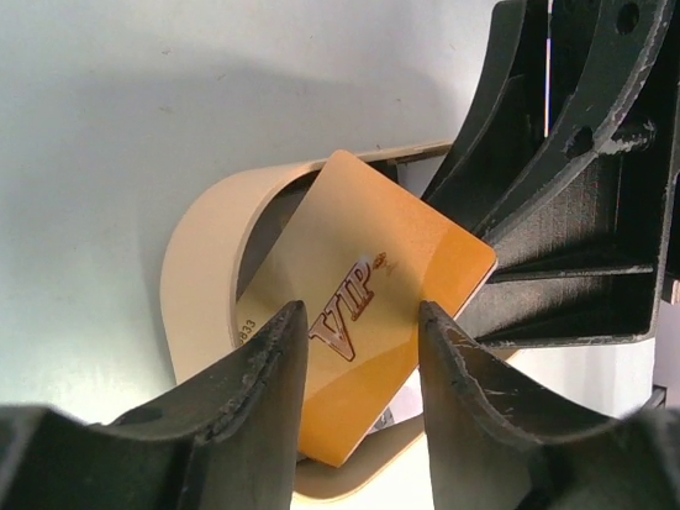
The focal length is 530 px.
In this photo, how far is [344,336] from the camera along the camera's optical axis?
146 millimetres

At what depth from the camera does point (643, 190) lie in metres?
0.147

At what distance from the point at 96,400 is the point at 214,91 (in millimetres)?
98

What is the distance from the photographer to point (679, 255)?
0.158 meters

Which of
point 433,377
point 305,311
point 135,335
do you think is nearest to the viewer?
point 433,377

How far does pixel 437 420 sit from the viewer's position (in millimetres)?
100

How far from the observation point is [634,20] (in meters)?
0.131

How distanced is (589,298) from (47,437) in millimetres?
165

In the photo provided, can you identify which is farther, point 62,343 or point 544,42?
point 544,42

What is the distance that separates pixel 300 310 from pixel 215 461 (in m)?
0.078

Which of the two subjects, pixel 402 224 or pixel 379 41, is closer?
pixel 402 224

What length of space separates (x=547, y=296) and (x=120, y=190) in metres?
0.131

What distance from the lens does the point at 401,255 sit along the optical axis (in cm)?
14.2

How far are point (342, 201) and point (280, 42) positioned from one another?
7.9 centimetres

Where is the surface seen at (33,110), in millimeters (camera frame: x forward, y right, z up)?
(133, -75, 36)

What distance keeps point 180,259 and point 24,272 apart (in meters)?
0.038

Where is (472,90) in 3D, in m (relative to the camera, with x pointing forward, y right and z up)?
(0.285, 0.073, 0.090)

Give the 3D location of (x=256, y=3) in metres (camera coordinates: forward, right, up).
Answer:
(0.178, -0.028, 0.085)

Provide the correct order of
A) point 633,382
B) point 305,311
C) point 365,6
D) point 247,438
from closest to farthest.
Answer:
point 247,438 → point 305,311 → point 365,6 → point 633,382

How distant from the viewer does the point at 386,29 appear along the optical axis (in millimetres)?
229

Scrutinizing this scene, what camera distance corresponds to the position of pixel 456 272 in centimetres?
14.2

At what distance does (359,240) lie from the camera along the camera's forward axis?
0.143 m
